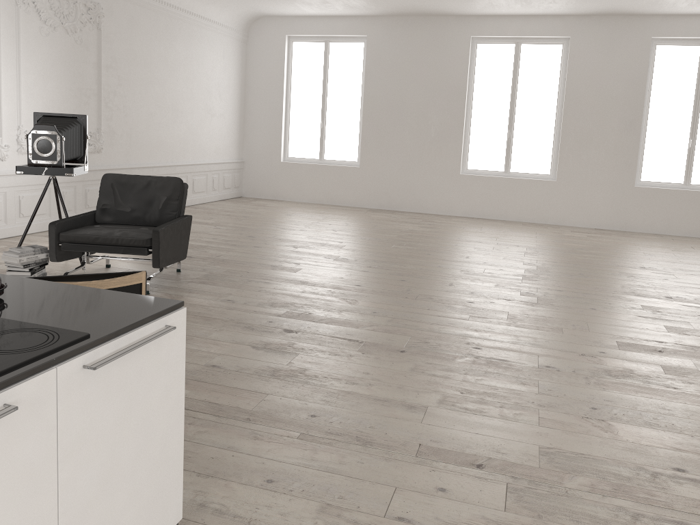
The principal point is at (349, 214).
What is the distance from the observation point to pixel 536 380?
12.5 ft

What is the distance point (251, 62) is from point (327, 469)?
11223mm

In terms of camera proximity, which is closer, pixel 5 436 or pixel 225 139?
pixel 5 436

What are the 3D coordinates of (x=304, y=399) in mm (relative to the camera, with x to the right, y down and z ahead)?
(-252, 1027, 3349)

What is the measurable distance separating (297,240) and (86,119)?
3195 millimetres

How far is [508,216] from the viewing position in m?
11.6

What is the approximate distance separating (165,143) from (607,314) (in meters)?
7.64

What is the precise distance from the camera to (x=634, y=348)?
178 inches

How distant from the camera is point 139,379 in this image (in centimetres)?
180

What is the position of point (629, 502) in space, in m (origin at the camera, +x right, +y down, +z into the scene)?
(1.18, 1.21, 2.54)

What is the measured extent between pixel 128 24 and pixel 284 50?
13.2 feet

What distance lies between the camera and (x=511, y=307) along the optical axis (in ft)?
17.9

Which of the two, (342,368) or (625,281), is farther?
(625,281)

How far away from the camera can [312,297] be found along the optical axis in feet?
17.9

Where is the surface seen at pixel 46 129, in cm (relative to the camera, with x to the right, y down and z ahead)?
(-283, -79, 562)

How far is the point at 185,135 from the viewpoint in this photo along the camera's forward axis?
10899 mm

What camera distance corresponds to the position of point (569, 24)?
10939mm

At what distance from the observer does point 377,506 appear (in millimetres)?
2418

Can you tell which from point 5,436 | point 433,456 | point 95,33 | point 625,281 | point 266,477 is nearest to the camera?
point 5,436

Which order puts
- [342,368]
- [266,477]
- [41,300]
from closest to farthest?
[41,300], [266,477], [342,368]

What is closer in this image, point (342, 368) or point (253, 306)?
point (342, 368)

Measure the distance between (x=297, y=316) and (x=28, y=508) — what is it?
11.3 feet

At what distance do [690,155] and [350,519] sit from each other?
417 inches
